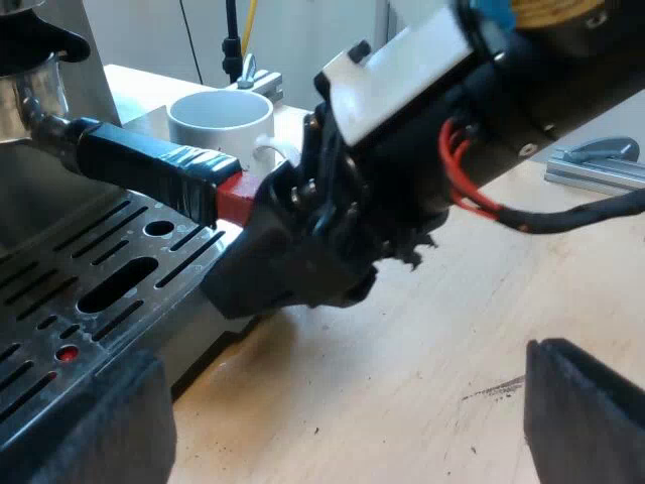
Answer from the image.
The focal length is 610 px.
(1) What depth would a depth sensor at the camera report for the table located at (403, 373)?
A: 11 cm
B: 21 cm
C: 6 cm
D: 38 cm
Solution: D: 38 cm
(2) What's the camera's distance to the holder located at (136, 156)?
A: 13 cm
B: 19 cm
C: 27 cm
Solution: C: 27 cm
(3) What depth does the camera see the point at (588, 346) at?
A: 58 cm
B: 40 cm
Solution: B: 40 cm
(4) Which of these is closer to the viewer: the point at (622, 80) or the machine located at (60, 303)?
A: the machine located at (60, 303)
B: the point at (622, 80)
Solution: B: the point at (622, 80)
(5) How much distance separates the camera from the point at (23, 189)?
A: 38 cm
B: 26 cm
C: 81 cm
D: 55 cm
Solution: A: 38 cm
(6) Let me know the depth of the point at (362, 32).
A: 121 cm
B: 405 cm
C: 222 cm
Solution: A: 121 cm
(7) How far is the point at (191, 115) from where the picture was taken?
A: 49 cm
B: 34 cm
C: 16 cm
D: 23 cm
Solution: A: 49 cm
